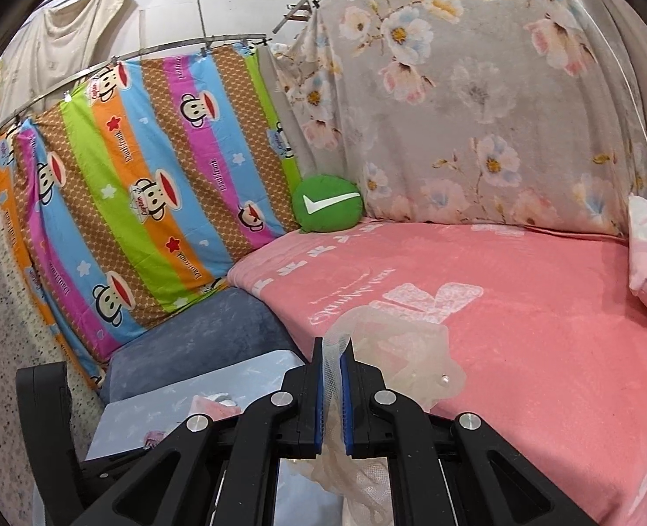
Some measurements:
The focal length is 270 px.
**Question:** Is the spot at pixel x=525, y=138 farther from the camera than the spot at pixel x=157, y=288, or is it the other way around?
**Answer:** The spot at pixel x=157, y=288

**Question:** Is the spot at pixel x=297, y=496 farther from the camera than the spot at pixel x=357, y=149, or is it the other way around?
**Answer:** The spot at pixel x=357, y=149

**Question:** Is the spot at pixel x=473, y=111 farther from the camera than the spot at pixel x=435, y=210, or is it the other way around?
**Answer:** The spot at pixel x=435, y=210

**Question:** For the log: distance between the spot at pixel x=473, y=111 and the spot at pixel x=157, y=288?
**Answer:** 132.8 centimeters

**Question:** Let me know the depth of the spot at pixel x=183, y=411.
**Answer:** 49.8 centimeters

